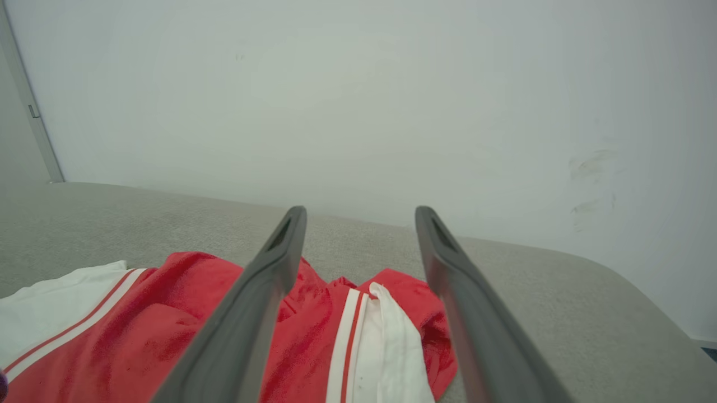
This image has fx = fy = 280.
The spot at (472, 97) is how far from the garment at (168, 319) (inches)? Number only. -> 21.9
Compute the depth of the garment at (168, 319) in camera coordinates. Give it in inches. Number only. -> 8.4
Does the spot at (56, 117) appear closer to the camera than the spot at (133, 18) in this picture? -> no
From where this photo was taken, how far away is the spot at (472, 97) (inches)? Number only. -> 20.1
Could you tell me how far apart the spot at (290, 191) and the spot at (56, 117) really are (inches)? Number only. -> 27.8
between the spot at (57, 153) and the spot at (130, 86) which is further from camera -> spot at (57, 153)
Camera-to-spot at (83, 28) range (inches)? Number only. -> 23.6
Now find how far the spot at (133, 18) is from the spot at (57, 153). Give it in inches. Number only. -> 20.0
